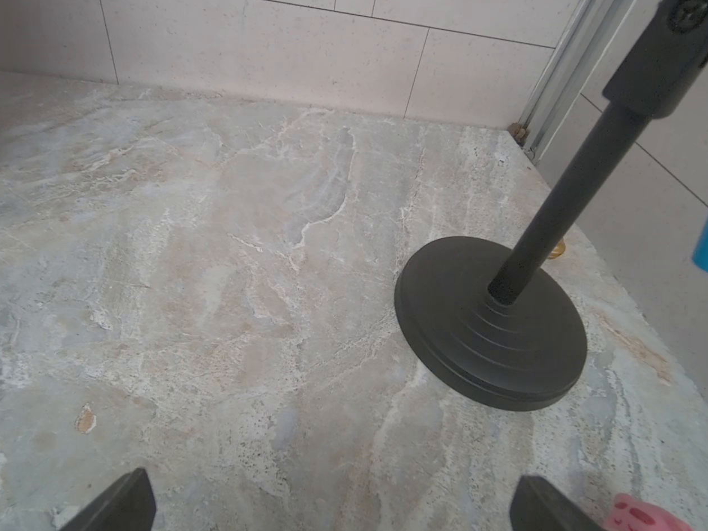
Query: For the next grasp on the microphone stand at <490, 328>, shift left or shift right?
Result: Right
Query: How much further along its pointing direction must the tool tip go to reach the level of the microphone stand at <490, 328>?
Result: 122 mm
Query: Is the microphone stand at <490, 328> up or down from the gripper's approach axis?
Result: Down
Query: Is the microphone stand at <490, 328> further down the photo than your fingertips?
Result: No
